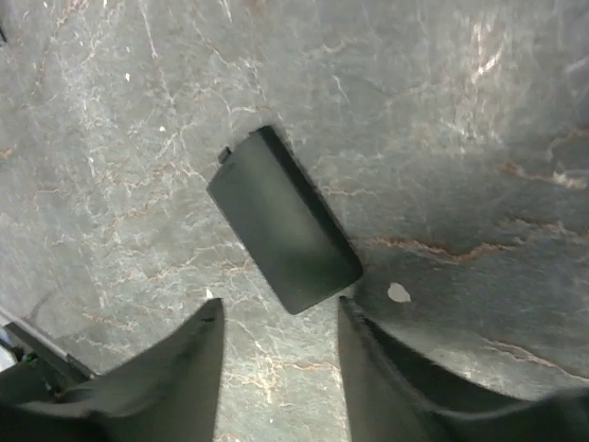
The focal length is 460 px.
(1) I'd like the real length of the small black cover, please.
Solution: 5.8 centimetres
(2) Estimate the camera's range to the small black cover.
Solution: 14.8 centimetres
